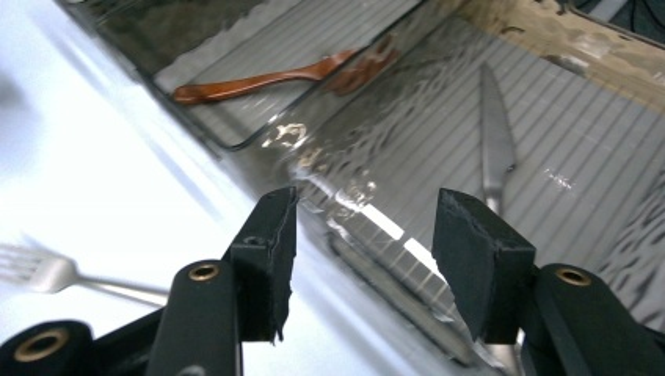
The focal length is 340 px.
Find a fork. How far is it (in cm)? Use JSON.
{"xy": [38, 270], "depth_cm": 23.3}
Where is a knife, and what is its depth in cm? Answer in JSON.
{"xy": [494, 127], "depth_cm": 24.7}
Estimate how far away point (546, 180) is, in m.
0.222
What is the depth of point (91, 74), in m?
0.319
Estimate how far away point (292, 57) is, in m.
0.297
